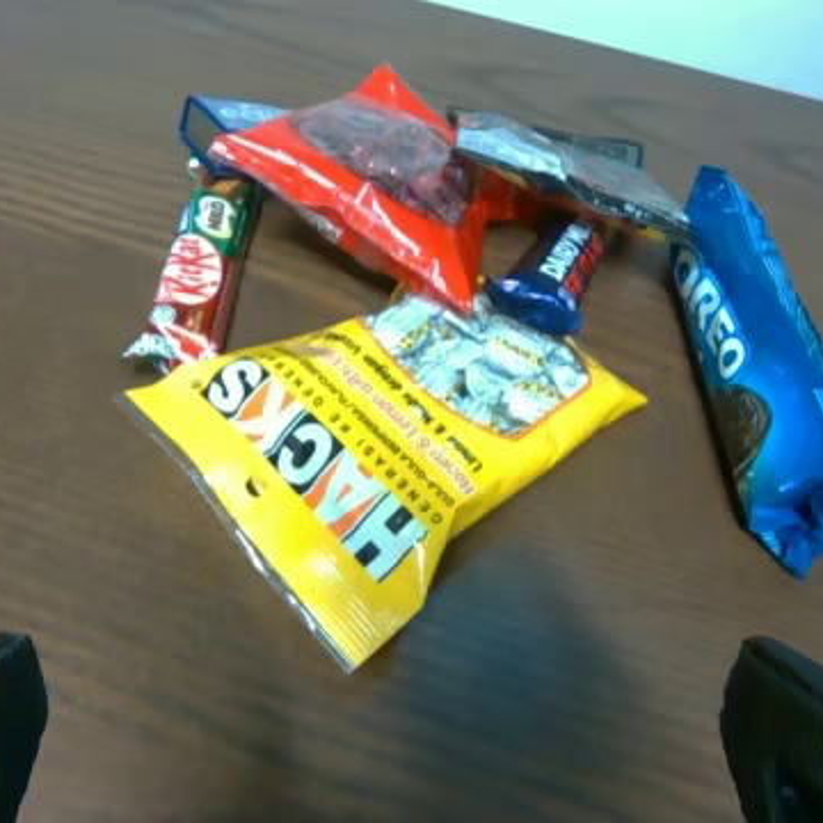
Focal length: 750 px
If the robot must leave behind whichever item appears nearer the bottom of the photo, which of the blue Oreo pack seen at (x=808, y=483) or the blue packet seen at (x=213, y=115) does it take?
The blue packet.
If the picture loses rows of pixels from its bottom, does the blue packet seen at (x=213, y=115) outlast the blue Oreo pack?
Yes.
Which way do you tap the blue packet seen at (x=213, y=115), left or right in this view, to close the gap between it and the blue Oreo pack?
Right.
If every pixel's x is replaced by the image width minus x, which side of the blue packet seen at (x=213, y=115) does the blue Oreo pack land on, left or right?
Left.
